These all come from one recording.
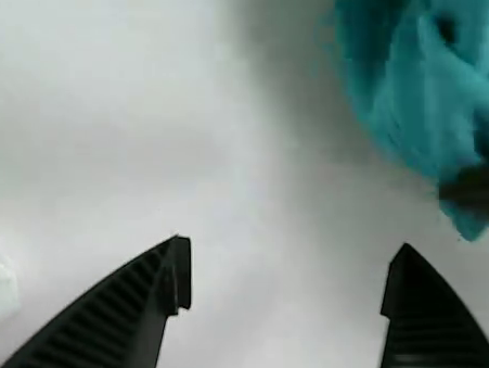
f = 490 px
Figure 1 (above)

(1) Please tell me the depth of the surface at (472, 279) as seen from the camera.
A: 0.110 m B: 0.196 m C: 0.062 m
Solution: B
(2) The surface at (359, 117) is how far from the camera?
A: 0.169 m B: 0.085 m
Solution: A
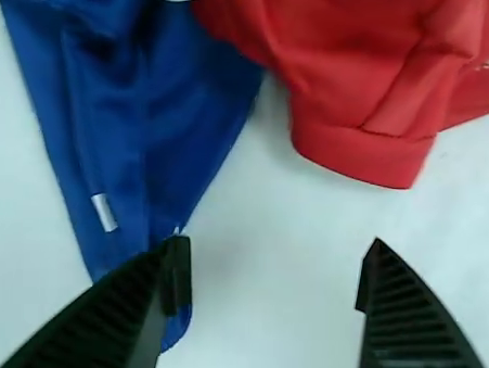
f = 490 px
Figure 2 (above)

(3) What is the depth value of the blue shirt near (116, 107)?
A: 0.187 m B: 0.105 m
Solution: A
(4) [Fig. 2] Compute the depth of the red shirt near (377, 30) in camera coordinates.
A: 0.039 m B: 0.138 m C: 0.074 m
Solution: B
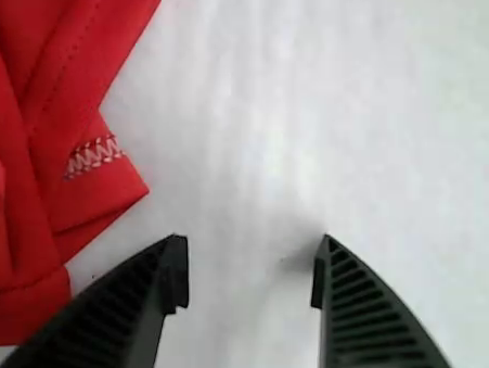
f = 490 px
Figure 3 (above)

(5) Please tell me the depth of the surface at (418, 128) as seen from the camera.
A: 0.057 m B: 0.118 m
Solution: B
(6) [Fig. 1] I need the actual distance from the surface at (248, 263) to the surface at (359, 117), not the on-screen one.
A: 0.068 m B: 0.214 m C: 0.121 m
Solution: A
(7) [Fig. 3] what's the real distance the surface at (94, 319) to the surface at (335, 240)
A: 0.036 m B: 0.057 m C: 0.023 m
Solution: B
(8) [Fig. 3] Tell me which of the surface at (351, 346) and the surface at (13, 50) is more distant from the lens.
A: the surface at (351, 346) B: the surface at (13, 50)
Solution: B
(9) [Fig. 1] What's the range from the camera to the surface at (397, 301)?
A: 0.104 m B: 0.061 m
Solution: A
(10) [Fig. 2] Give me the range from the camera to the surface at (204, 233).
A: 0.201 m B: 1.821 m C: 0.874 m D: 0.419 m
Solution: A
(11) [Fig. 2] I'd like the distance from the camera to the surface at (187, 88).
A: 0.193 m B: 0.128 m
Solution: A
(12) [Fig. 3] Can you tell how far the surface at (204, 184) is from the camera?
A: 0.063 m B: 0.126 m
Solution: B
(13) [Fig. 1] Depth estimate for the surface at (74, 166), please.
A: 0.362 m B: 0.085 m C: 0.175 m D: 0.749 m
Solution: C
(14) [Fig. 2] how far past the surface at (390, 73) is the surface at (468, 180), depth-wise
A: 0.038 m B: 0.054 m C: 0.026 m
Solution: C
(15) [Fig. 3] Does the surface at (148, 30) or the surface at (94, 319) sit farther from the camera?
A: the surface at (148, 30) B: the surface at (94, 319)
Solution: A
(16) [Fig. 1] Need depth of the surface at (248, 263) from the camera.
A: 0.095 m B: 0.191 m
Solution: B
